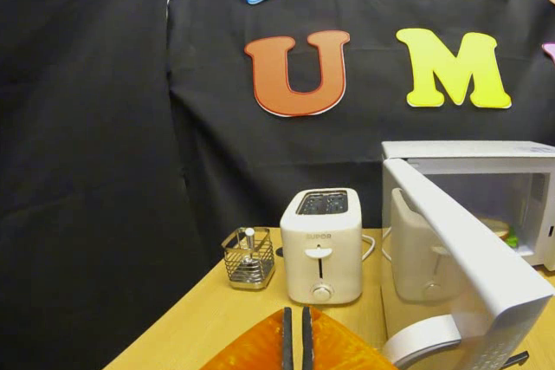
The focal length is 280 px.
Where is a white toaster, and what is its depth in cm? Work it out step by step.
Position in the image: (321, 220)
Endpoints: (283, 247), (361, 245)
Size in pixels = √((361 − 283)² + (247 − 245)²) = 78 px
Actual size ≈ 11.4 cm
Distance from the camera = focal length × actual size / size in pixels = 280 × 11.4 / 78 = 40.9 cm
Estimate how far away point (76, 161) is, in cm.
50.3
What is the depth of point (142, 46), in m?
0.599
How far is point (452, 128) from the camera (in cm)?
72.6
